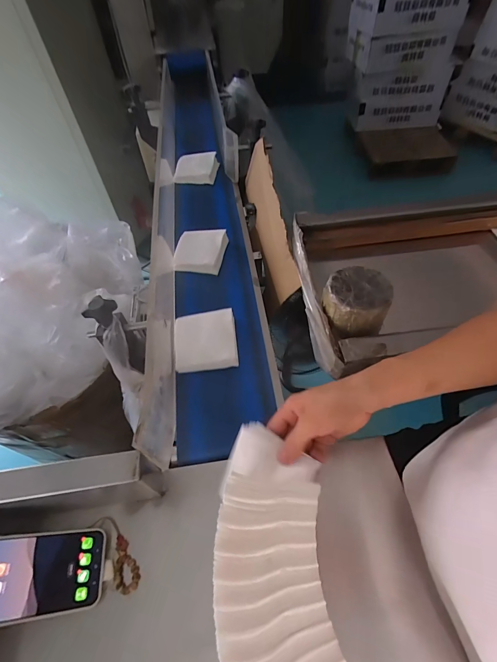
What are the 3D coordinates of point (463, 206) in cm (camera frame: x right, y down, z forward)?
(38.8, -22.6, 60.0)

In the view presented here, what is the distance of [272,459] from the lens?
1.276ft

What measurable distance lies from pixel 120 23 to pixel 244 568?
1.766 meters

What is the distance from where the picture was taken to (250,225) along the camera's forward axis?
0.738 meters

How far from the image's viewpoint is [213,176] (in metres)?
0.842

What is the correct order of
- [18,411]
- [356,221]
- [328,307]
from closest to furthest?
[328,307]
[356,221]
[18,411]

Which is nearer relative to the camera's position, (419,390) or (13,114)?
(419,390)

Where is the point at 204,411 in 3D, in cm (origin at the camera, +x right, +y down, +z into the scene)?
(-6.5, 11.9, 49.2)

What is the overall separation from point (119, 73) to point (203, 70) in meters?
0.617

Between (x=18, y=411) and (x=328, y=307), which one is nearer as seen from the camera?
(x=328, y=307)

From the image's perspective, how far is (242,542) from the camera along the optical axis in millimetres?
311

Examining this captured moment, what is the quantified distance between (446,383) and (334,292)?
0.171 meters

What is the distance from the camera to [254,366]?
20.56 inches

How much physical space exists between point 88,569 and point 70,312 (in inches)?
20.67

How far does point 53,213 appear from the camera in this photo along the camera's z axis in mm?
1613

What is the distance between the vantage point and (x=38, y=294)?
0.707 meters

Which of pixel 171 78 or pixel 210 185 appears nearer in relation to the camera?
pixel 210 185

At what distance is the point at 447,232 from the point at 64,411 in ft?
2.923

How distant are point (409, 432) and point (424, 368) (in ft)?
0.897

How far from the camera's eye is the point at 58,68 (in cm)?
121.0

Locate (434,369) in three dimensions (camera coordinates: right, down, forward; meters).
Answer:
(0.202, 0.042, 0.360)

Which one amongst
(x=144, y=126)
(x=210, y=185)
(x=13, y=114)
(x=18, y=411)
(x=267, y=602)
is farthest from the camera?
(x=13, y=114)

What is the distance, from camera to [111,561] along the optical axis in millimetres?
384
